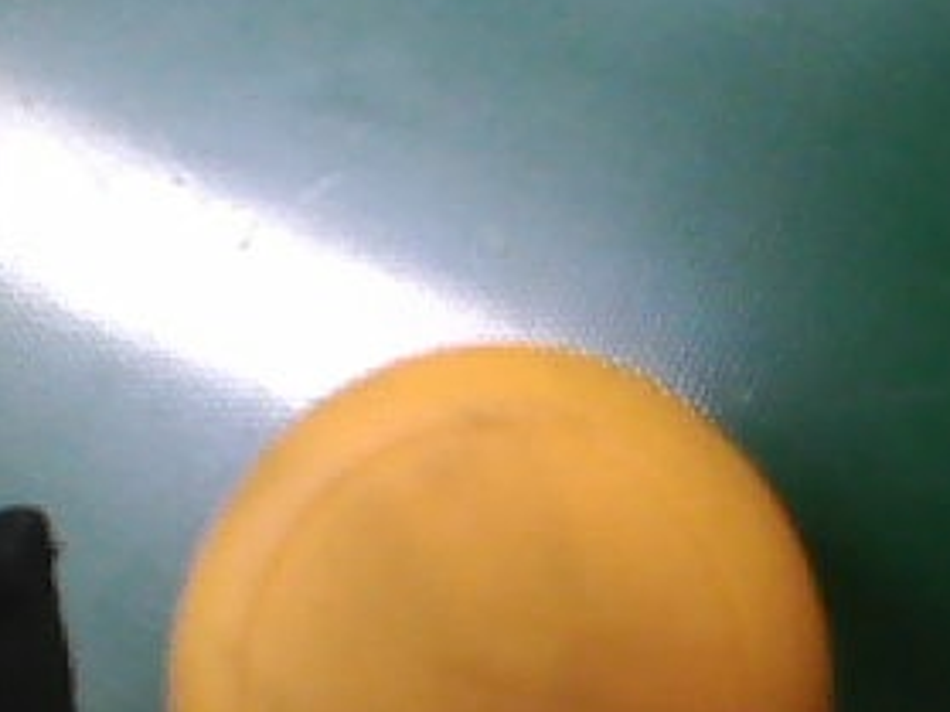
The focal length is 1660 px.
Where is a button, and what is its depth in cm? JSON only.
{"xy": [502, 672], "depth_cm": 10.6}
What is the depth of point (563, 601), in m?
0.11
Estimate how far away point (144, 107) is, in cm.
17.3
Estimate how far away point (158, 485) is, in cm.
16.6
